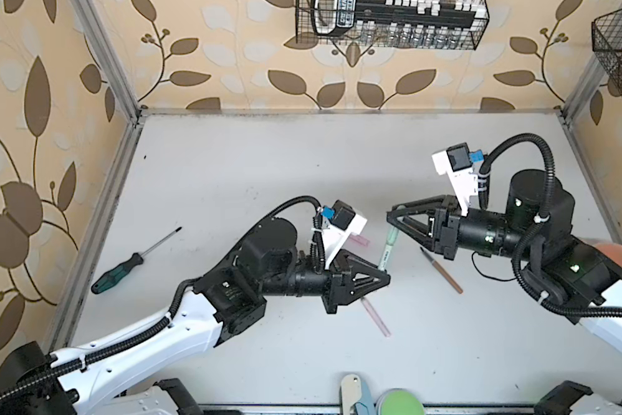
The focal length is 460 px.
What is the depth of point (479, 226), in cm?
59.9
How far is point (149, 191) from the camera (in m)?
1.078
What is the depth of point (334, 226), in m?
0.638
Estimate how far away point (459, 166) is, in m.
0.602
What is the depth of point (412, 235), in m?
0.636
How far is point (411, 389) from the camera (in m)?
0.798
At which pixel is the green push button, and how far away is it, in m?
(401, 414), 0.750 m
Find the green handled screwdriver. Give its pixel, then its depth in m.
(122, 271), 0.920 m
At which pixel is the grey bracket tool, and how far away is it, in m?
(357, 406), 0.751 m
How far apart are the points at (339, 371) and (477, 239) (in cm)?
38.6
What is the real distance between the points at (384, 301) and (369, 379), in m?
0.146
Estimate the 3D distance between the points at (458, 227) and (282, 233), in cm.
22.6
